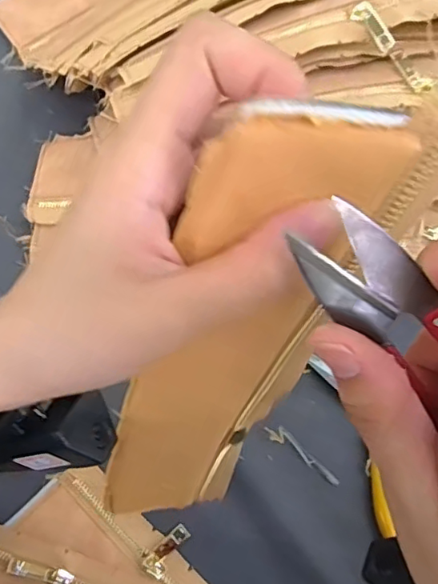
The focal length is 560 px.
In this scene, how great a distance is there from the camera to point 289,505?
1.173 feet

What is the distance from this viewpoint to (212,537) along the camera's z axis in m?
0.338

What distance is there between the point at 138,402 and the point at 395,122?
0.478ft

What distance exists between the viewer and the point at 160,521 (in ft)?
1.095

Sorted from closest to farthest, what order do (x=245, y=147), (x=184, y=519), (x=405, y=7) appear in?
(x=245, y=147) → (x=184, y=519) → (x=405, y=7)

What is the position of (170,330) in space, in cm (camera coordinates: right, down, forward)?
(-1.4, 1.1, 15.5)

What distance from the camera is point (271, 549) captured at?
0.345 metres

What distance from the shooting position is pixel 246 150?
0.135m

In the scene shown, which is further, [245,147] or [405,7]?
[405,7]

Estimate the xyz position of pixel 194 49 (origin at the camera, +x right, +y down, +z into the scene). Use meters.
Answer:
(-0.007, -0.058, 0.141)

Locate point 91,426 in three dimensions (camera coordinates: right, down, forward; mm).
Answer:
(-56, 59, 232)

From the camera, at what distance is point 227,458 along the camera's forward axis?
0.302m

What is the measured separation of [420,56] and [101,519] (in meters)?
0.373

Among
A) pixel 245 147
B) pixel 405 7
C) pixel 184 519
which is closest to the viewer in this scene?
pixel 245 147

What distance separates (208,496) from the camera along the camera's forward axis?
32.0 centimetres

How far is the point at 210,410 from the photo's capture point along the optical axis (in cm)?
25.1

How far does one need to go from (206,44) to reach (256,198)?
3.8cm

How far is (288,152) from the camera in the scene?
0.138 meters

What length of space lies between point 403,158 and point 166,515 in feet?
0.873

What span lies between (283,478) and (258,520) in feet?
0.105

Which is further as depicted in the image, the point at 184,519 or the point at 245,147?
the point at 184,519

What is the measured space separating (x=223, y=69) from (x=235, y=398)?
0.145 meters
